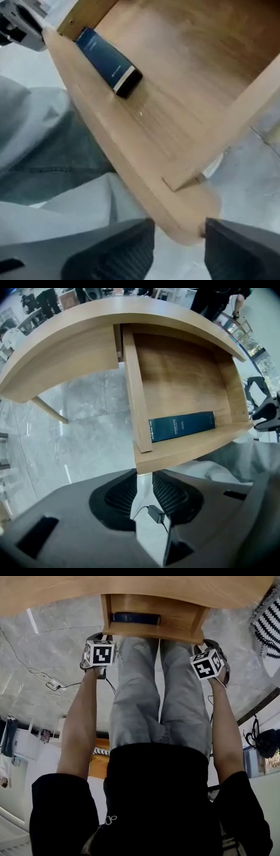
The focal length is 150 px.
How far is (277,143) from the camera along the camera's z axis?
1.138 feet

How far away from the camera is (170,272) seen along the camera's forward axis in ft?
1.442

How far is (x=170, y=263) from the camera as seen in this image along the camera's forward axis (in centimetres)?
44.5

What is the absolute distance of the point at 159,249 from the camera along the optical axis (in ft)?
1.563

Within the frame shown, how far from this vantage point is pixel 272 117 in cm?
36.3

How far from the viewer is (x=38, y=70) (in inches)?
41.87

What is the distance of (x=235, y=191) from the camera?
38.9cm

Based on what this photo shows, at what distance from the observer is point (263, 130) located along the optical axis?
37.2cm

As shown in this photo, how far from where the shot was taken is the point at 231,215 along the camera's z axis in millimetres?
383
